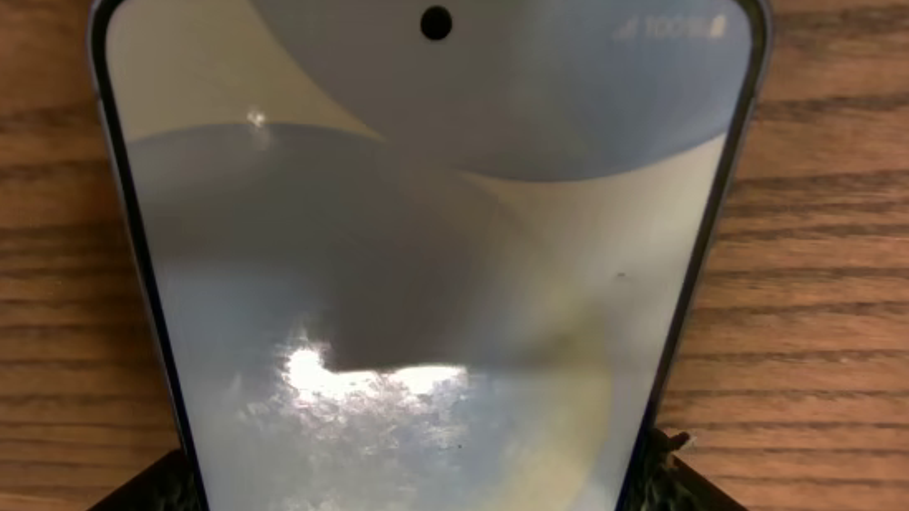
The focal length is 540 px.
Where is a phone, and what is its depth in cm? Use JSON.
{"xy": [423, 167], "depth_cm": 6.8}
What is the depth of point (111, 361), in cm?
9.5
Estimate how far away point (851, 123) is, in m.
0.071
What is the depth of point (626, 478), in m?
0.091
